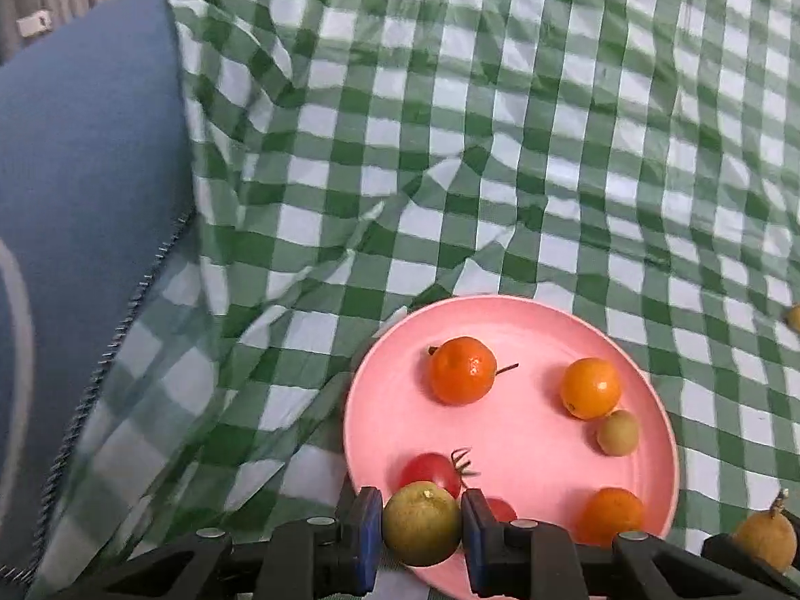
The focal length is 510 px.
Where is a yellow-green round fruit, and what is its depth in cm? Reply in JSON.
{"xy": [420, 519], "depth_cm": 12.5}
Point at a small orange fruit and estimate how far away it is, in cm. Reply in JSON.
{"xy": [590, 381], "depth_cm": 29.7}
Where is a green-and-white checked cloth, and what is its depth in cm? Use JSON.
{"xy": [669, 133], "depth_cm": 43.3}
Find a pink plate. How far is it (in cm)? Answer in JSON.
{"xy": [537, 458], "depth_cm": 29.5}
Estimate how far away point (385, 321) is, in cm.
33.8
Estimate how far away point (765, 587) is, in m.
0.07
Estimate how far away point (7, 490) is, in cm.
12.5
